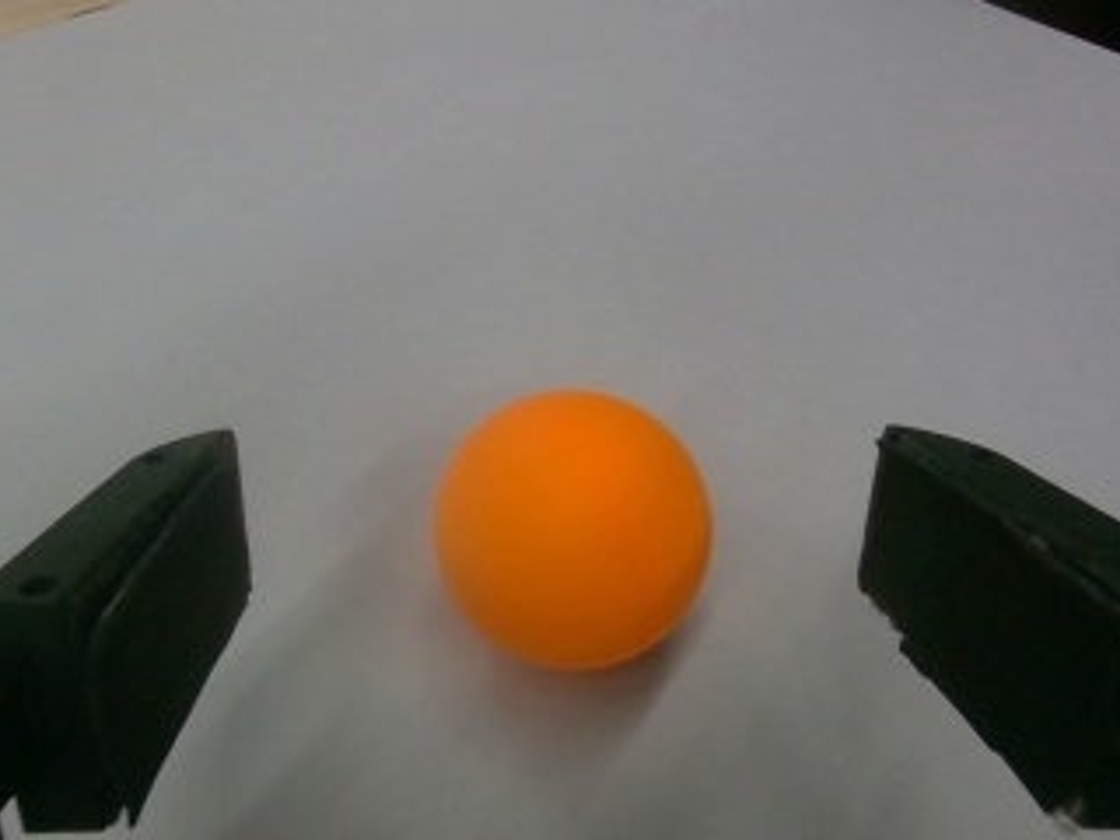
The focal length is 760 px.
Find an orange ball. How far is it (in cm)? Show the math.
Location: (575, 505)
Edge pixels: (435, 530), (708, 530)
Apparent size = 708 − 435 = 273 px
Real size ≈ 3.7 cm
Distance = focal length × real size / apparent size = 760 × 3.7 / 273 = 10.3 cm
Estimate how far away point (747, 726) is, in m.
0.118
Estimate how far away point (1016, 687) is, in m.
0.066
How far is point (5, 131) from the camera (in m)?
0.189
